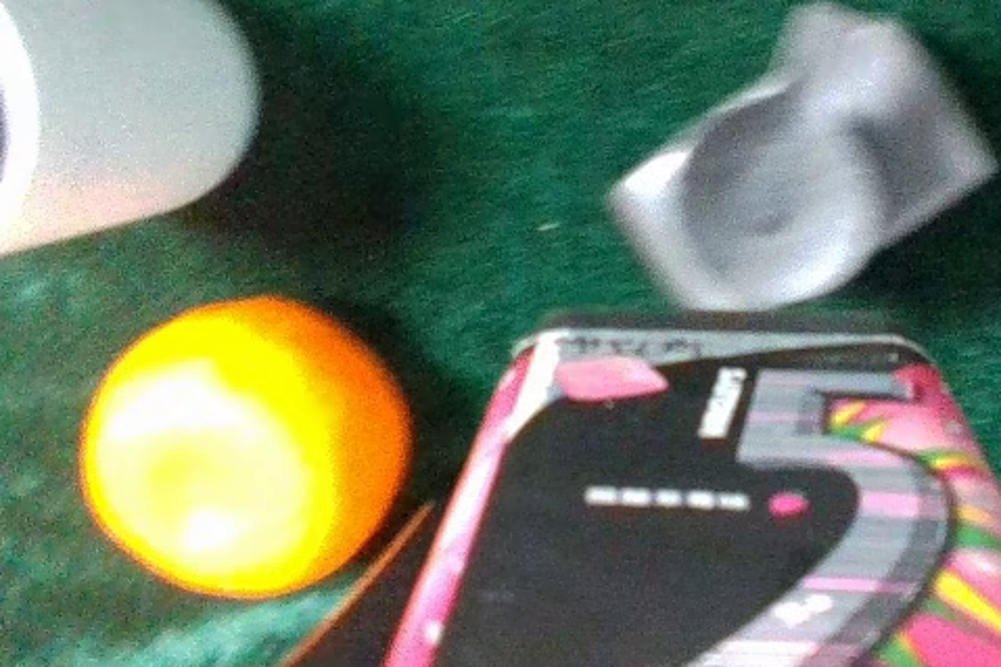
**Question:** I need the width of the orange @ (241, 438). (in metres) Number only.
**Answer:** 0.077

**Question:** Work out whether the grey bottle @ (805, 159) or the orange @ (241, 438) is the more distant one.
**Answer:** orange

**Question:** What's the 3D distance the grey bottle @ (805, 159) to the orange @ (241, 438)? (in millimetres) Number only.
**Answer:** 157

